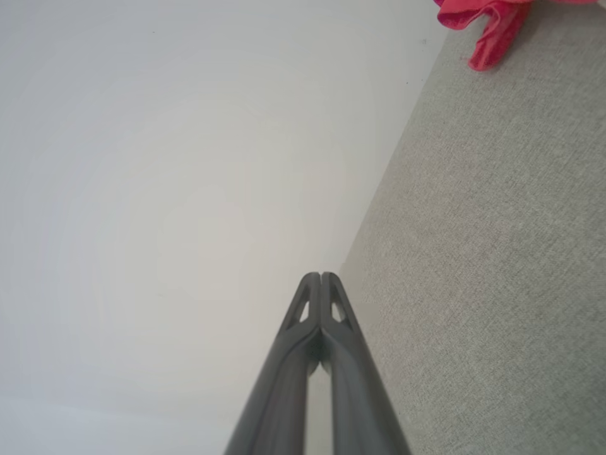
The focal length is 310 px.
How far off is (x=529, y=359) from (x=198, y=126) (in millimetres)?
532

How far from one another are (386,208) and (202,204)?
1.206 feet

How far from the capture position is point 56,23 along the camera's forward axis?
0.428 meters

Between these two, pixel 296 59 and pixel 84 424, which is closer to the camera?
pixel 296 59

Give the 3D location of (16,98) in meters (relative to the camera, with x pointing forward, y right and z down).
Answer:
(0.467, -0.431, -0.195)

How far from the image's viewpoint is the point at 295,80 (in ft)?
1.686

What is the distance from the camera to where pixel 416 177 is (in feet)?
0.937

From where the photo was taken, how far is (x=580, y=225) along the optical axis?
132mm

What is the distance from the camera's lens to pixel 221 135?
21.20 inches

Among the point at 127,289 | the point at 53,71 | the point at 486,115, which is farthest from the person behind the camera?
the point at 127,289

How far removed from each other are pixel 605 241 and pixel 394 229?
0.612 ft

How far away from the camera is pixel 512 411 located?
0.472 ft

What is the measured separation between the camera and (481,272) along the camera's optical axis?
18.1 centimetres

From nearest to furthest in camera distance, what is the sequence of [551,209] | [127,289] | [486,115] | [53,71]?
[551,209] < [486,115] < [53,71] < [127,289]

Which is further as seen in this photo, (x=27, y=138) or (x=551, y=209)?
(x=27, y=138)

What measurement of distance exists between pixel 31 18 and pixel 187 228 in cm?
37.5

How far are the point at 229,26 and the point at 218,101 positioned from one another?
4.32 inches

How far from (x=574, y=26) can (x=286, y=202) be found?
0.480 metres

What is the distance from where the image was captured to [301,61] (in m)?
0.501

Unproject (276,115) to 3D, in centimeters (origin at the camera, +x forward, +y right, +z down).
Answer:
(53.5, -4.5, -19.2)

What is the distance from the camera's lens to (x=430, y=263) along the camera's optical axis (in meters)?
0.230

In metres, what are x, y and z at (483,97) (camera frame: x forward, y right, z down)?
(0.216, 0.130, -0.093)

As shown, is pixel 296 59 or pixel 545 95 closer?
pixel 545 95
